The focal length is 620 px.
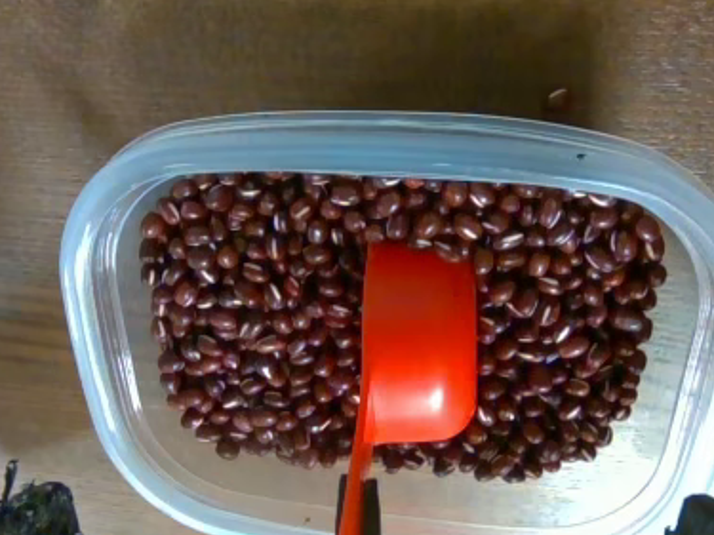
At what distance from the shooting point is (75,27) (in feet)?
0.674

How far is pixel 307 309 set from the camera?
0.170 meters

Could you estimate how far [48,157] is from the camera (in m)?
0.225

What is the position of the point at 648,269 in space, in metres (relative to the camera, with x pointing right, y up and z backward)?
(0.073, -0.001, -0.151)

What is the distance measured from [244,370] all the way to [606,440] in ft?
0.352

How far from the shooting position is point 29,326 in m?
0.256

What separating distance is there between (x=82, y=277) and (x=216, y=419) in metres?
0.061

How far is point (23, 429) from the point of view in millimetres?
279

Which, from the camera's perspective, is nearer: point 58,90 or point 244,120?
point 244,120

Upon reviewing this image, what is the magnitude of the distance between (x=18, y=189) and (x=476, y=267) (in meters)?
0.175

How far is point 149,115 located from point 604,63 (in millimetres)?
145

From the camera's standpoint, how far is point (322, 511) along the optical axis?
17.5 cm

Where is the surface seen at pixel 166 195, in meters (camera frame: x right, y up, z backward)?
(-0.048, 0.018, -0.160)

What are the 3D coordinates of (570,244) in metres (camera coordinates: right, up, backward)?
(0.053, 0.006, -0.153)

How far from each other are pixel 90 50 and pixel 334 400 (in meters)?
0.139

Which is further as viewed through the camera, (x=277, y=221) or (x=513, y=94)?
(x=513, y=94)

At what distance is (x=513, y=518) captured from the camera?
0.568ft

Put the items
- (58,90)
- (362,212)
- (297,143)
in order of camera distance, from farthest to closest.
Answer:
(58,90) → (362,212) → (297,143)

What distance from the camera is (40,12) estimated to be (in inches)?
8.10

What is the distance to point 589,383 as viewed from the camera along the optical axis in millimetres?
169

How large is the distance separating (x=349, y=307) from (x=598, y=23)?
0.107 metres

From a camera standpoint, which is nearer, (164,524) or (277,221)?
(277,221)

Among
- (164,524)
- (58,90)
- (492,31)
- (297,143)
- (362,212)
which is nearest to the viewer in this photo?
(297,143)
